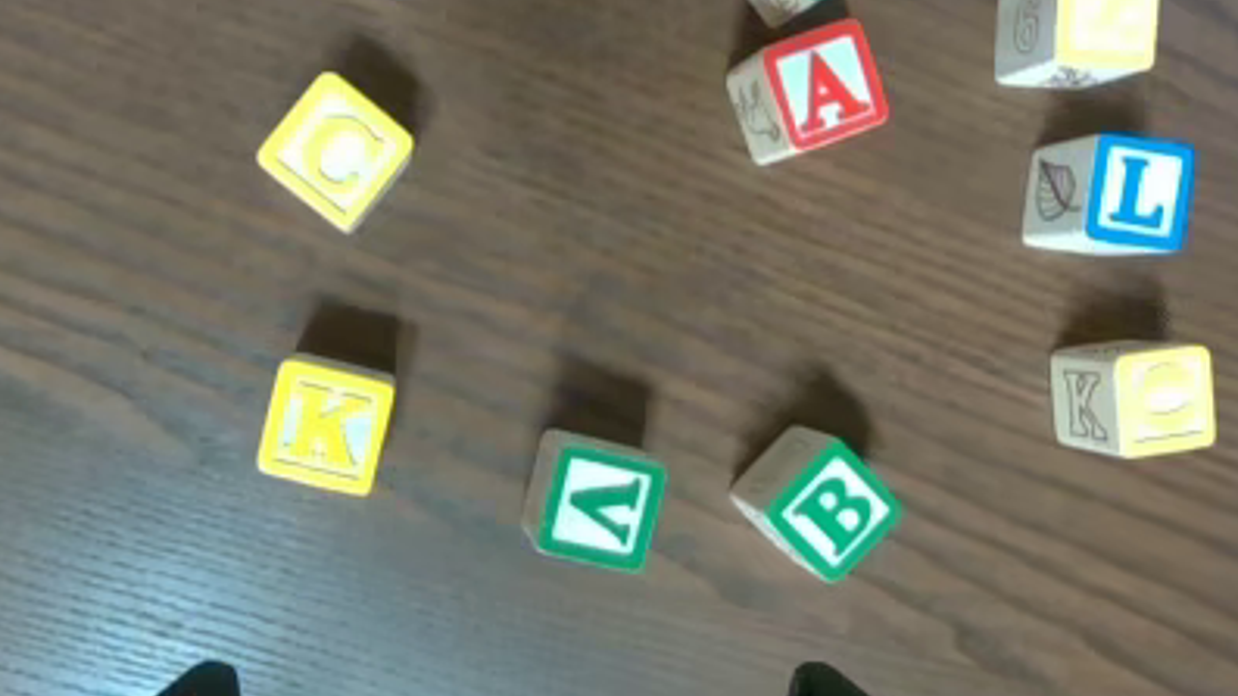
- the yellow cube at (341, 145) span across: 3.1 centimeters.
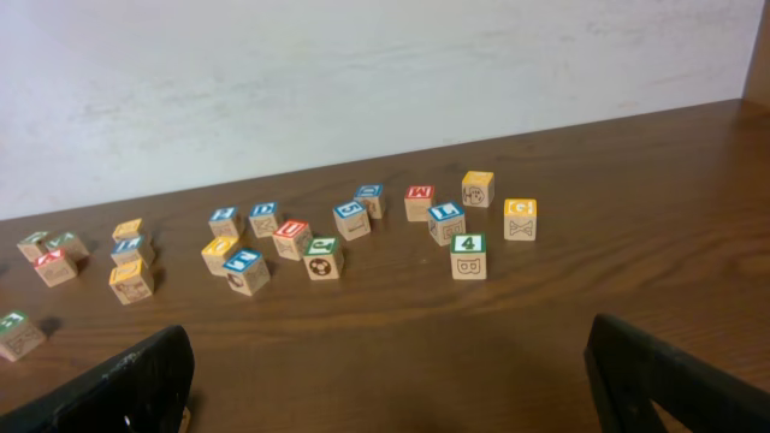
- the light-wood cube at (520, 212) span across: 2.9 centimeters.
